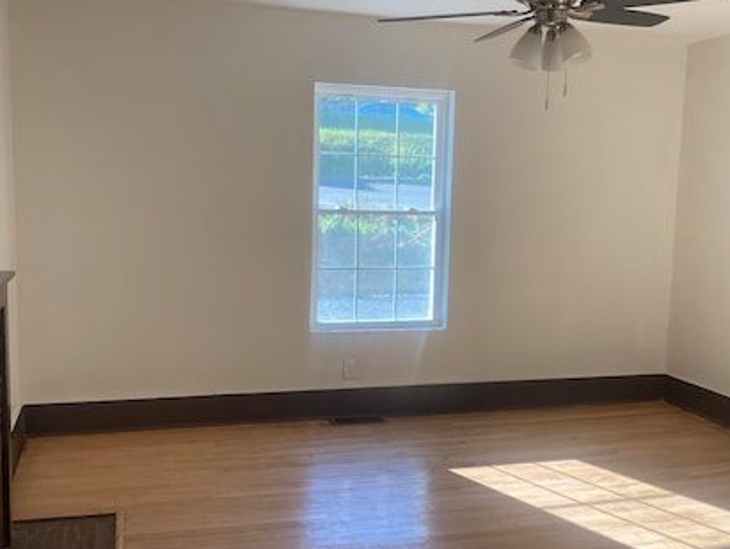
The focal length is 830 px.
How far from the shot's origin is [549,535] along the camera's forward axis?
11.6 ft

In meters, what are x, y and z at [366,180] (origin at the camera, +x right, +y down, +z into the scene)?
(0.01, -0.59, 5.28)

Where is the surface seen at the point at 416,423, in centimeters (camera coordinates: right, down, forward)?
(32, 93, 516)

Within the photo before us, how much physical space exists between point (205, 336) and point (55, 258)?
94 centimetres

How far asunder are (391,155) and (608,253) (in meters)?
1.66

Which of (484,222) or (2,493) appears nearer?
(2,493)

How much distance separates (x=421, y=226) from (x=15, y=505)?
285 centimetres

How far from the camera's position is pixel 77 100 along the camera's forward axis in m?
4.76

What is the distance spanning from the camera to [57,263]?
483 cm

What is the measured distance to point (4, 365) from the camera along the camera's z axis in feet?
10.3

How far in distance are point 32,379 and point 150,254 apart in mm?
965

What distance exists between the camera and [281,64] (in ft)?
16.4

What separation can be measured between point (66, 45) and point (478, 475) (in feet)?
10.6

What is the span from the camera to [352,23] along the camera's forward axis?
5067mm

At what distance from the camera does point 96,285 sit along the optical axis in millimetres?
4893

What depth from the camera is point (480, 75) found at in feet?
17.4

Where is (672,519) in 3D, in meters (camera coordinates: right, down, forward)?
(1.40, 1.12, 3.70)

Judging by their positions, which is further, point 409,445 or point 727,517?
point 409,445

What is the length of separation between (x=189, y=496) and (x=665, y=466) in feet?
8.25

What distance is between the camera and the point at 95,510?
12.3 ft

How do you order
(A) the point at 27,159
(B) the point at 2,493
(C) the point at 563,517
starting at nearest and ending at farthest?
(B) the point at 2,493
(C) the point at 563,517
(A) the point at 27,159

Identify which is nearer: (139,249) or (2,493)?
(2,493)

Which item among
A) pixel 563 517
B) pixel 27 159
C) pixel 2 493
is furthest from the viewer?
pixel 27 159
